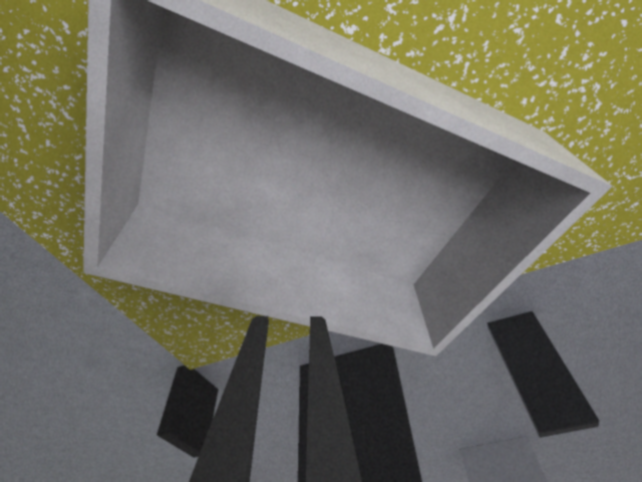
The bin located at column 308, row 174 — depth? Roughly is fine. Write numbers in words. Twenty-four centimetres
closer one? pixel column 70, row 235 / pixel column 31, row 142 Pixel column 31, row 142
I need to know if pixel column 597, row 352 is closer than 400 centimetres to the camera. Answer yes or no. Yes
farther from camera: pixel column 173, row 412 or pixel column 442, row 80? Pixel column 173, row 412
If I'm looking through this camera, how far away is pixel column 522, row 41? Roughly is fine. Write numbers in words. Twenty centimetres
